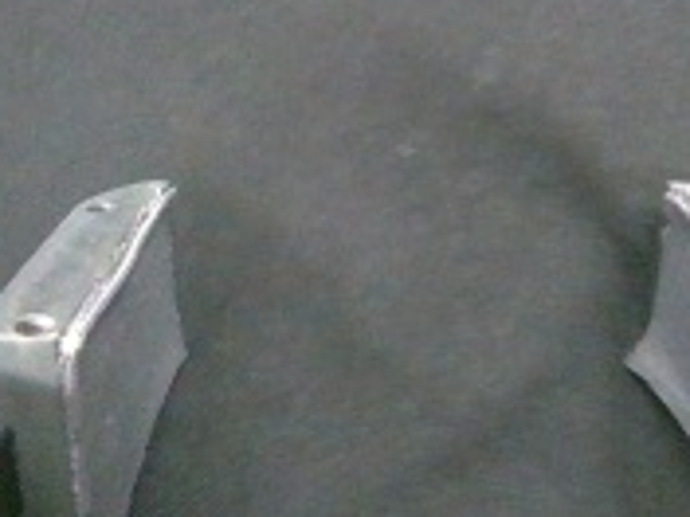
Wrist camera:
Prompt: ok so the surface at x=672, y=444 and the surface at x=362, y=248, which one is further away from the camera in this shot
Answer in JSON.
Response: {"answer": "surface at x=362, y=248"}

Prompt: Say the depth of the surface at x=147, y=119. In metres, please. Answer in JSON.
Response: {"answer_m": 0.157}

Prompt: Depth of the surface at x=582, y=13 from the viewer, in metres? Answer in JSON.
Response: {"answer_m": 0.157}

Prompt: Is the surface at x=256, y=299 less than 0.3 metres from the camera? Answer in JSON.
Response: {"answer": true}

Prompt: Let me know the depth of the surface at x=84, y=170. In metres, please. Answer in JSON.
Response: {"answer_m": 0.151}

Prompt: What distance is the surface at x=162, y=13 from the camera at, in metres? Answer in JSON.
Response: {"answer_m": 0.163}

